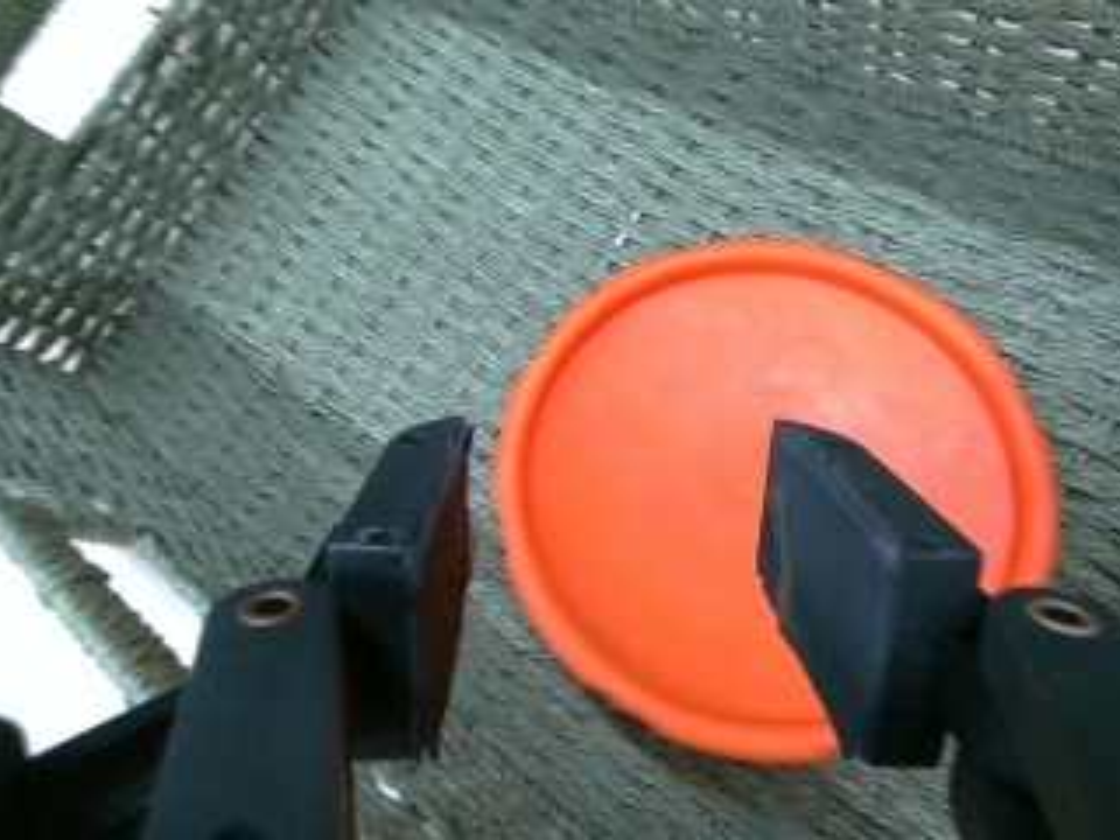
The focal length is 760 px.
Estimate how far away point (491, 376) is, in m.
0.278
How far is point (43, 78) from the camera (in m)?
0.431
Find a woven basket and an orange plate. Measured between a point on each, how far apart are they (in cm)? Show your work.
Woven basket: at (152, 306), depth ≈ 33.9 cm
Orange plate: at (750, 330), depth ≈ 23.2 cm
Difference in the image plane ≈ 23.9 cm
Depth difference = 33.9 − 23.2 = 10.7 cm
Total distance = √(difference in the image plane² + depth difference²) = √(23.9² + 10.7²) = 26.2 cm
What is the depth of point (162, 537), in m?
0.233
